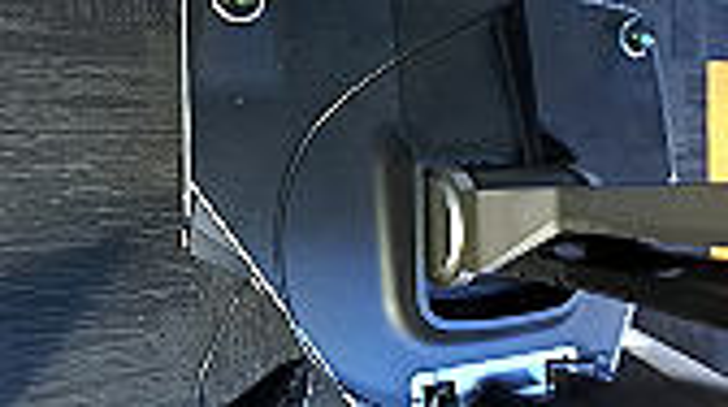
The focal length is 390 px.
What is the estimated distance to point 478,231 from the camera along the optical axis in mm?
328

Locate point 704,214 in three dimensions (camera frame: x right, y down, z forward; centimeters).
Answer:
(16.4, 0.0, 18.3)

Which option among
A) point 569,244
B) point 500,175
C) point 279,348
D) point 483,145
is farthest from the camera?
point 279,348

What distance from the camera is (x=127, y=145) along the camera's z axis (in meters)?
0.615

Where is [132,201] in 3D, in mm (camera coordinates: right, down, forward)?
(-364, -21, 621)

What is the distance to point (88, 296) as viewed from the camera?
611mm

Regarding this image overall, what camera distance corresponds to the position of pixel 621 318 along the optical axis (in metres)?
0.509

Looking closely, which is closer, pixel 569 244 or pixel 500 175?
pixel 569 244

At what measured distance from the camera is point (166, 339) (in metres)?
0.651

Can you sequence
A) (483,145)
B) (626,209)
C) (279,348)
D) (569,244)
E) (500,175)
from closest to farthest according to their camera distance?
1. (626,209)
2. (569,244)
3. (500,175)
4. (483,145)
5. (279,348)

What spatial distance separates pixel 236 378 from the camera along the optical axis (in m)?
0.707

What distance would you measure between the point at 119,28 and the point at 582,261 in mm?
707

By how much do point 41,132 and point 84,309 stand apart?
0.282 m

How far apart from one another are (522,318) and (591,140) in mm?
269

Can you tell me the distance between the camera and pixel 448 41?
51.5cm

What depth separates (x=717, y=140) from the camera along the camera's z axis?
3.319 feet

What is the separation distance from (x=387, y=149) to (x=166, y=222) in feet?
1.358

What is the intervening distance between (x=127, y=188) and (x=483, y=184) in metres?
0.549

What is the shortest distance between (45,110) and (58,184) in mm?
111

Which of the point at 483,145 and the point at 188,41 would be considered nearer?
the point at 188,41

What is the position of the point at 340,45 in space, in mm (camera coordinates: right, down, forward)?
(-21, -187, 429)

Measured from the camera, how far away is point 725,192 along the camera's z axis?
0.574ft
